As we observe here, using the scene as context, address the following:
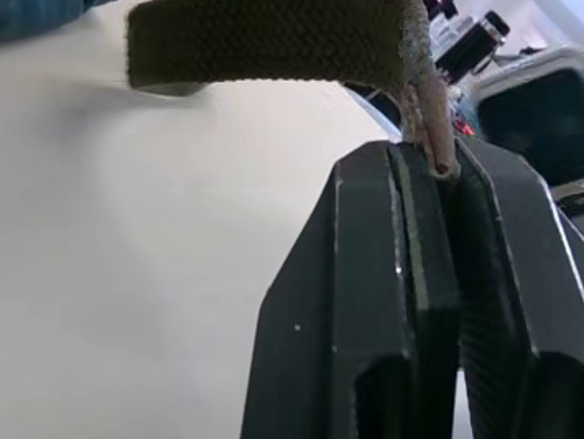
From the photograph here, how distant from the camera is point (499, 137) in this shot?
0.231 meters

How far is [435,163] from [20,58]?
22.3 centimetres

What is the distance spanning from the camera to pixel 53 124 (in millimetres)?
244

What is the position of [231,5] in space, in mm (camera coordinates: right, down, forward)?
(-12, -43, 129)

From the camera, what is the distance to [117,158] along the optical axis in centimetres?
25.7

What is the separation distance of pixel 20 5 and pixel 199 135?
92 millimetres

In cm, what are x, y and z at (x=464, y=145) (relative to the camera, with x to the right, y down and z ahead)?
(2.2, -0.9, 7.9)

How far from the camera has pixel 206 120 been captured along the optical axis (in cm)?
32.7

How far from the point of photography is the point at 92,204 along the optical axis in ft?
0.756

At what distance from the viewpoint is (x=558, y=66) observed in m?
0.220

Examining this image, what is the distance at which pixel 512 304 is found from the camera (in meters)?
0.060

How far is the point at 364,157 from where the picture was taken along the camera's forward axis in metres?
0.077

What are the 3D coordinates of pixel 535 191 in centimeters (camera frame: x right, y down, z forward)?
(2.7, -0.3, 7.1)

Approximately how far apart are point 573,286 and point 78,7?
0.945 ft

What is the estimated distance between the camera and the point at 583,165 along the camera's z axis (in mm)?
219

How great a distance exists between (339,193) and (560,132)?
0.583 ft

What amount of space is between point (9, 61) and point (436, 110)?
0.705 ft
